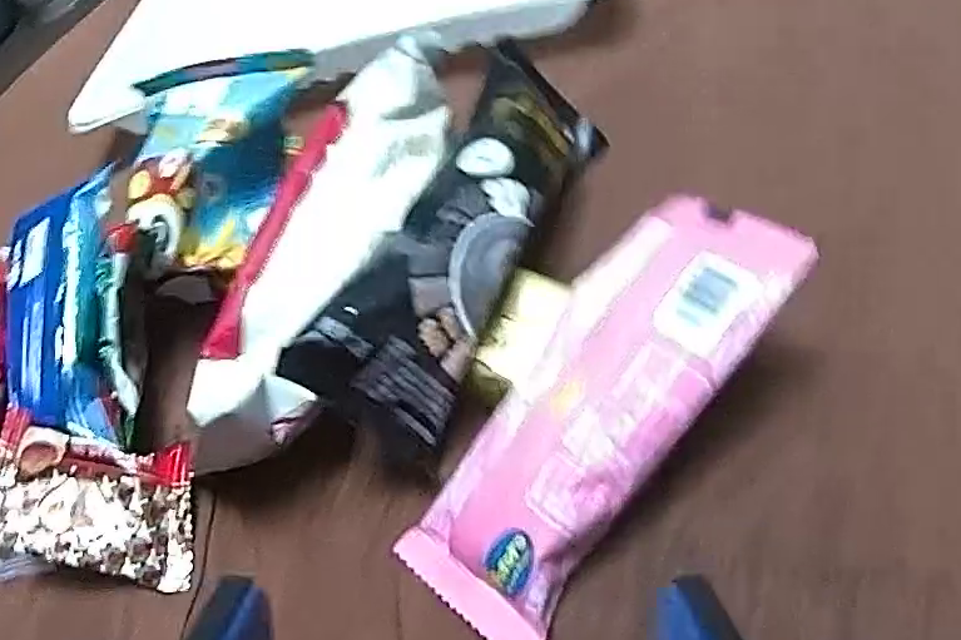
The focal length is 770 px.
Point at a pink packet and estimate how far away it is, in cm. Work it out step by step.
Position in the image: (668, 313)
Endpoints: (455, 610), (738, 213)
Size in pixels = √((738 - 455)² + (610 - 213)²) = 488 px
Physical size ≈ 12.6 cm
Depth = focal length · physical size / size in pixels = 770 · 12.6 / 488 = 19.9 cm
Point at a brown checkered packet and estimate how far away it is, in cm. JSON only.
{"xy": [63, 500], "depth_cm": 22.7}
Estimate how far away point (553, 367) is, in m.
0.194
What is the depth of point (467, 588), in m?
0.193
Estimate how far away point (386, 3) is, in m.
0.376
